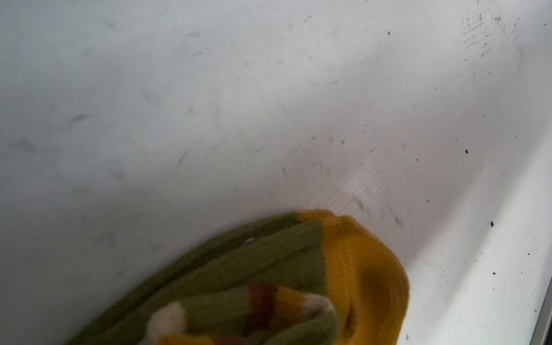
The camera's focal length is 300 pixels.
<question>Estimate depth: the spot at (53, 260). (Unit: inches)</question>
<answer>3.0 inches.</answer>
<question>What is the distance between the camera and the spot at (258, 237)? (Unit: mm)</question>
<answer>99 millimeters.</answer>
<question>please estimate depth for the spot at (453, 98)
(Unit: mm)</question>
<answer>179 millimeters.</answer>
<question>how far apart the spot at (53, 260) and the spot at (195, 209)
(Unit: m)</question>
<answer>0.032 meters.</answer>
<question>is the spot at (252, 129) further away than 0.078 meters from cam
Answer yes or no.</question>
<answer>Yes.</answer>
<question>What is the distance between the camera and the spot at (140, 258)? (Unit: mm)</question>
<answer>85 millimeters.</answer>
